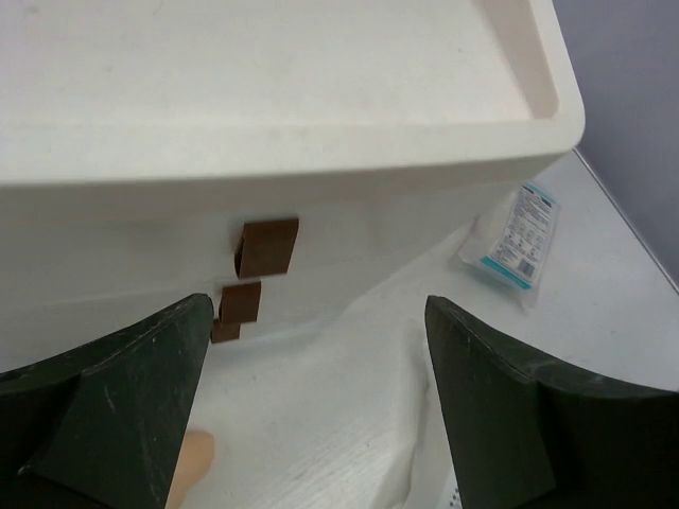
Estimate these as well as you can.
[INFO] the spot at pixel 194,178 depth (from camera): 0.113m.
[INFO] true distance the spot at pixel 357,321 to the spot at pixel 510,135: 0.254m.
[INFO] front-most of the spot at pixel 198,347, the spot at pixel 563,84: The spot at pixel 198,347.
